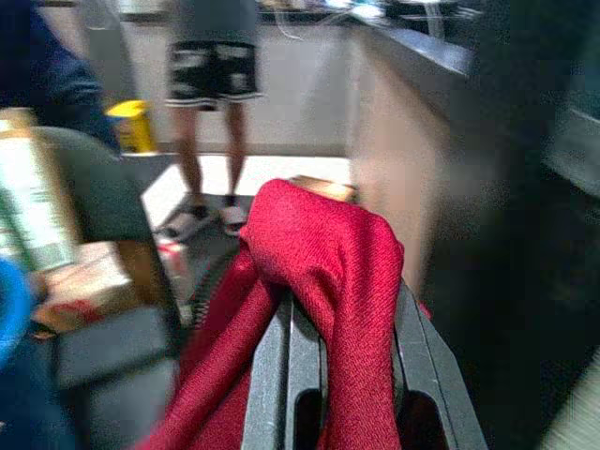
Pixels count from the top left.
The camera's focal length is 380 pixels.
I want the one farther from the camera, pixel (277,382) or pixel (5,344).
pixel (5,344)

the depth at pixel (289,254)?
roughly 7.9 cm

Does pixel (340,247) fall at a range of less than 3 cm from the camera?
no

